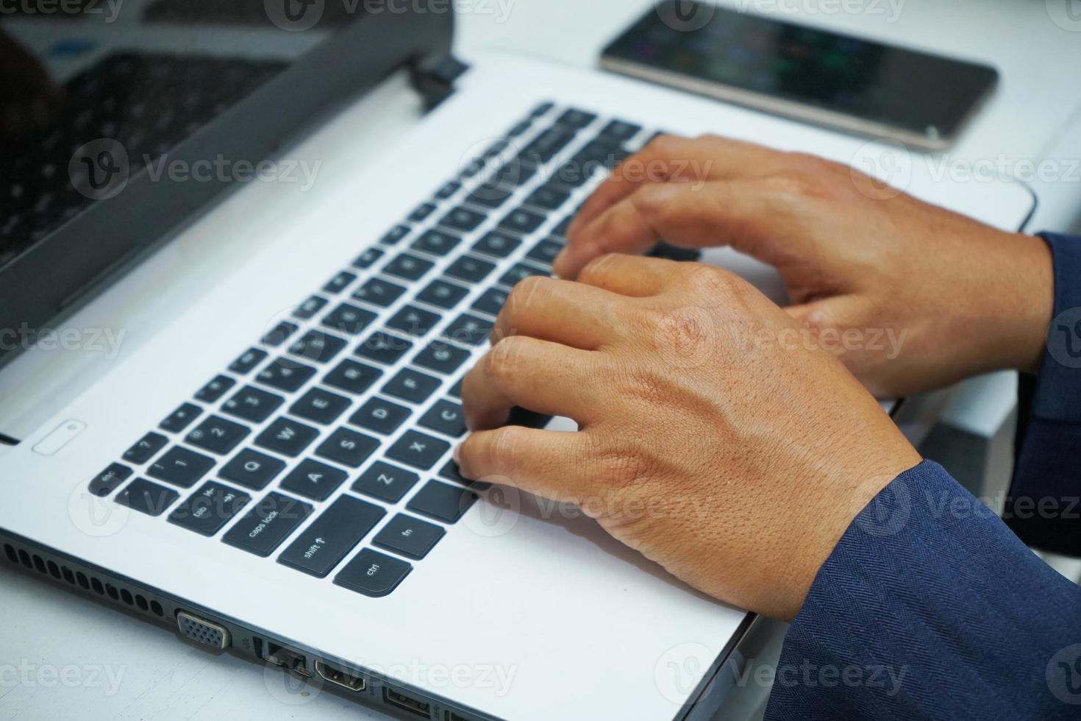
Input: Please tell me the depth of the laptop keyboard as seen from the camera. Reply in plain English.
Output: I'd estimate 628 millimetres.
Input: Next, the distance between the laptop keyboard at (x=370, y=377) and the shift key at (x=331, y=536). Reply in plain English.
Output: 88 millimetres
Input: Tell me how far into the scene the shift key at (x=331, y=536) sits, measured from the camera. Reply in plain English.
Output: Approximately 559 millimetres.
